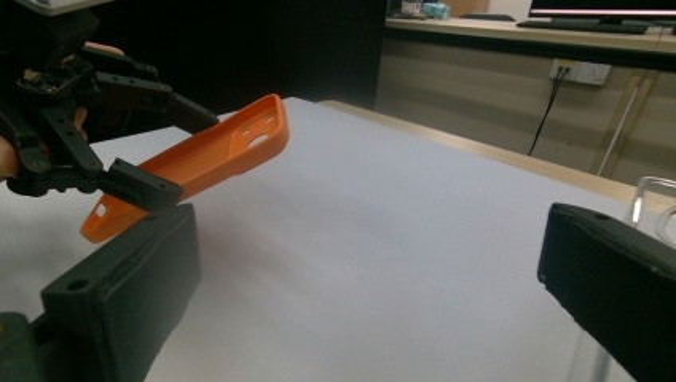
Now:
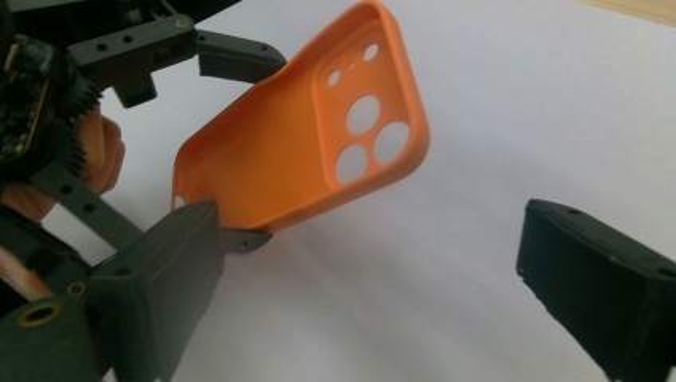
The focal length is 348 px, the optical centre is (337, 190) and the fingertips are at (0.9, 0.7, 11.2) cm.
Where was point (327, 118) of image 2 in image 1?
[236, 148]
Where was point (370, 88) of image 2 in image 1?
[264, 132]
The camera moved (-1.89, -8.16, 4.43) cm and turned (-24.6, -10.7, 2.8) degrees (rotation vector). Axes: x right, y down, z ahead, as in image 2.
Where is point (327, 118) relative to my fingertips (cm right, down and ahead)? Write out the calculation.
Match in image 1: (236, 148)
Lens distortion: small
With the camera's turn undone = (236, 148) rotated by (24.6, 10.7, -2.8) degrees = (288, -14)
Shift in y = -14 − 118 = -132 px
Pixels from centre = -14 − 190 = -204 px
Depth = (focal length × move down − pixels from centre × move ahead) / shift = (348 × (-8.16) − (-204) × 4.43) / (-132) = (-2839.68 − (-903.72)) / (-132) = -1935.96 / (-132) = 14.7 cm
Right of the camera = (x − centre x) × depth / focal length = (327 − 337) × 14.7 / 348 = -0.4 cm
Down from the camera = (y − centre y) × depth / focal length = (118 − 190) × 14.7 / 348 = -3.0 cm
From the fingertips = (right, down, depth) − fingertips = (-0.4, -3.0, 14.7) − (0.9, 0.7, 11.2) = (-1.3, -3.7, 3.5) cm
Between the fingers? no
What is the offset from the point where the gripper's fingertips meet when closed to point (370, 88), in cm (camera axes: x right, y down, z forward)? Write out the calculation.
Match in image 1: (264, 132)
Lens distortion: small
With the camera's turn undone = (264, 132) rotated by (24.6, 10.7, -2.8) degrees = (317, -39)
Shift in y = -39 − 88 = -127 px
Pixels from centre = -39 − 190 = -229 px
Depth = (focal length × move down − pixels from centre × move ahead) / shift = (348 × (-8.16) − (-229) × 4.43) / (-127) = (-2839.68 − (-1014.47)) / (-127) = -1825.21 / (-127) = 14.4 cm
Right of the camera = (x − centre x) × depth / focal length = (370 − 337) × 14.4 / 348 = 1.4 cm
Down from the camera = (y − centre y) × depth / focal length = (88 − 190) × 14.4 / 348 = -4.2 cm
From the fingertips = (right, down, depth) − fingertips = (1.4, -4.2, 14.4) − (0.9, 0.7, 11.2) = (0.5, -4.9, 3.2) cm
Between the fingers? no
